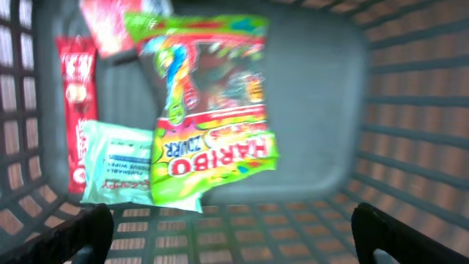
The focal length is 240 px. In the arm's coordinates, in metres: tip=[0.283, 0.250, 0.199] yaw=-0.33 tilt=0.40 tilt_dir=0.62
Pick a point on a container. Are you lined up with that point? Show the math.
Container: pixel (367, 65)
Spot straight below the gripper: (199, 148)
Offset right in the image ~ 0.205 m
Offset up in the image ~ 0.089 m
Image right, in the arm's axes = (cos(yaw), sin(yaw)) = (cos(-0.33), sin(-0.33)) = (0.946, -0.324)
Image up, in the arm's axes = (-sin(yaw), cos(yaw)) = (0.324, 0.946)
Move = offset right * image right + offset up * image up = 0.205 * (0.946, -0.324) + 0.089 * (0.324, 0.946) = (0.223, 0.018) m
Goal = tip + move = (0.283, 0.250) + (0.223, 0.018) = (0.506, 0.268) m
Distance to move = sqrt(0.223**2 + 0.018**2) = 0.224 m
Lined up (within 0.02 m)? 0.224 >= 0.02, so no
